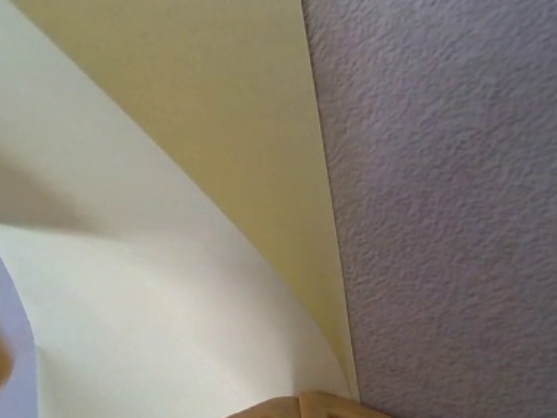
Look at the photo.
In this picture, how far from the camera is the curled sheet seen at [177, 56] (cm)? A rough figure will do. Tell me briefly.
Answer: The curled sheet seen at [177, 56] sits 7 centimeters from the camera.
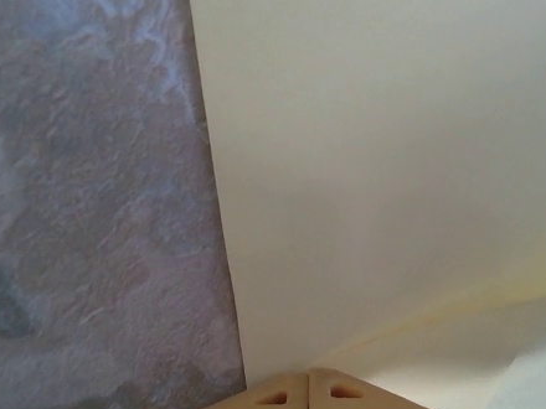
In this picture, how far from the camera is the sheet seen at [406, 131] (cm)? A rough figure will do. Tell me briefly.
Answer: The sheet seen at [406, 131] sits 9 centimeters from the camera.
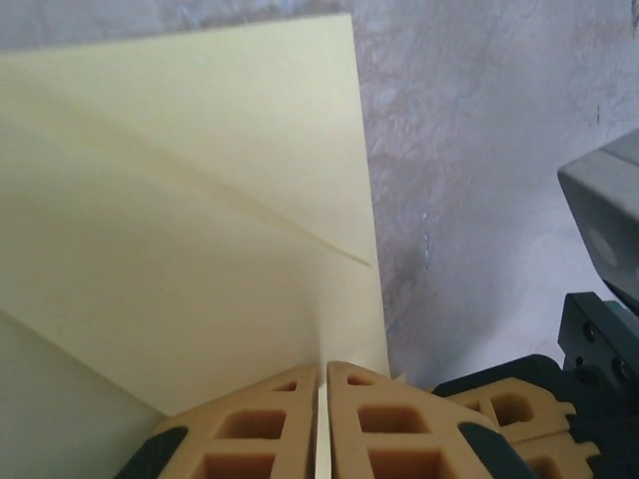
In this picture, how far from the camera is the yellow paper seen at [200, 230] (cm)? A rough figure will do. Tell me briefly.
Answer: The yellow paper seen at [200, 230] sits 7 centimeters from the camera.
